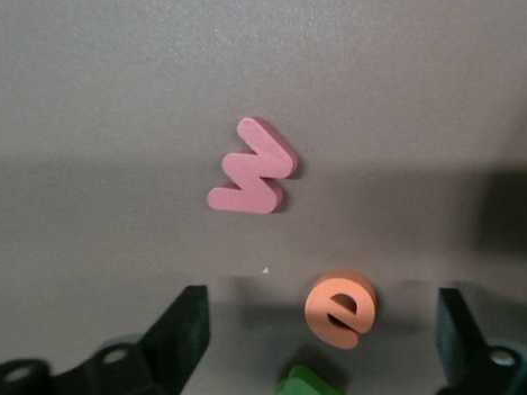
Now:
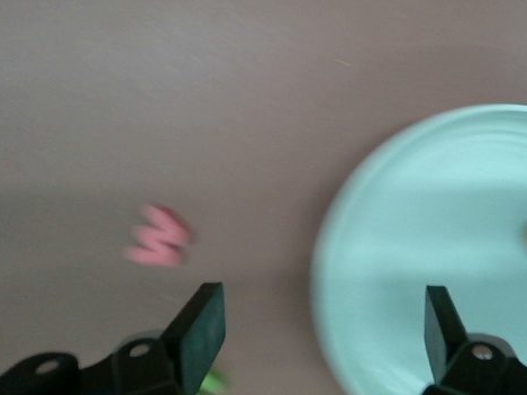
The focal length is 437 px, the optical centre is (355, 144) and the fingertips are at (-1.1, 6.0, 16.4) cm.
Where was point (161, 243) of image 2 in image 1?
[254, 175]
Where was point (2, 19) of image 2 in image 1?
out of view
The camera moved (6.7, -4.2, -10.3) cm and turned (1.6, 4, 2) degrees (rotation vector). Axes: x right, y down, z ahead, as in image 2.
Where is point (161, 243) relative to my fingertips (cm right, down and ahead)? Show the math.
Same point in image 1: (254, 175)
Lens distortion: small
Corrected for the turn = (254, 175) rotated by (-1.6, -4, -2) degrees = (222, 192)
Parallax in x = 222 − 161 = 61 px
Pixels from centre = 222 − 355 = -133 px
Depth = (focal length × move right − pixels from centre × move ahead) / parallax = (437 × 6.7 − (-133) × (-10.3)) / 61 = (2927.9 − 1369.9) / 61 = 1558 / 61 = 25.5 cm
Right of the camera = (x − centre x) × depth / focal length = (161 − 355) × 25.5 / 437 = -11.3 cm
Down from the camera = (y − centre y) × depth / focal length = (243 − 144) × 25.5 / 437 = 5.8 cm
From the fingertips = (right, down, depth) − fingertips = (-11.3, 5.8, 25.5) − (-1.1, 6.0, 16.4) = (-10.2, -0.2, 9.1) cm
Would closing now pinch that exact spot? no
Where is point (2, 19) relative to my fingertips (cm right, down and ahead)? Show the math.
Same point in image 1: out of view, so can't triangulate
Depth by eye ≈ 25.5 cm
Right of the camera ≈ -20.9 cm
Down from the camera ≈ -7.4 cm
From the fingertips = (right, down, depth) − fingertips = (-20.9, -7.4, 25.5) − (-1.1, 6.0, 16.4) = (-19.8, -13.4, 9.1) cm
Would closing now pinch that exact spot? no
